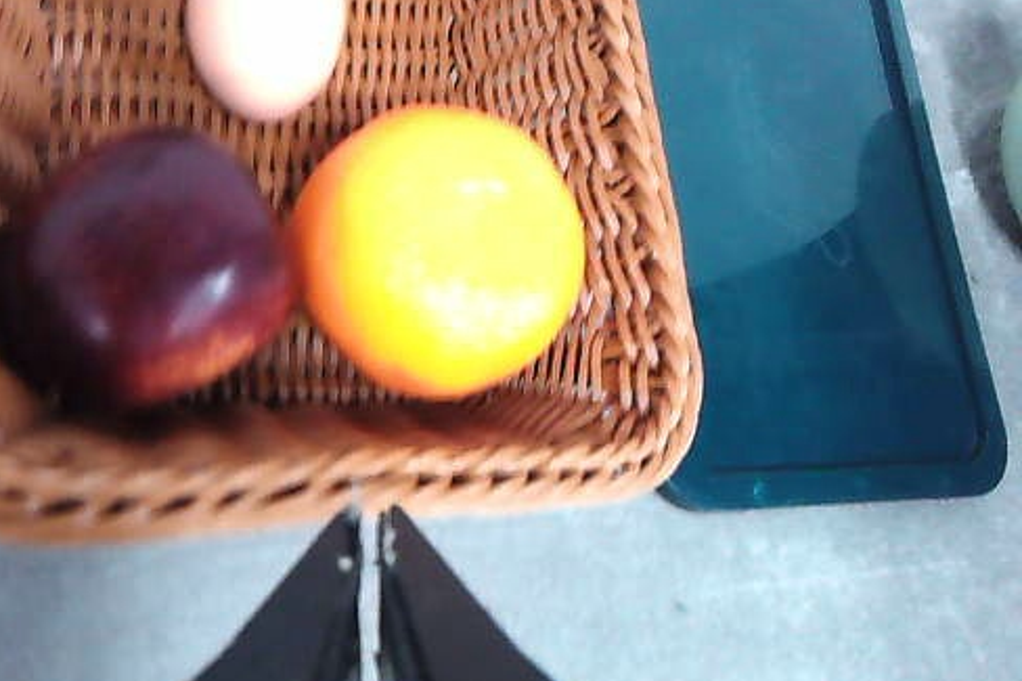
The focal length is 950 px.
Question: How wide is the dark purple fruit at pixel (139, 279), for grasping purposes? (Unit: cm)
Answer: About 6.8 cm.

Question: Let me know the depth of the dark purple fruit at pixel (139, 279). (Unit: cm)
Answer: About 20.1 cm.

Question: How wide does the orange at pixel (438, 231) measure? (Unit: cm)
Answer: About 7.4 cm.

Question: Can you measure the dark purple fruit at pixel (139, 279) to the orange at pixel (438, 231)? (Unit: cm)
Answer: About 7.2 cm.

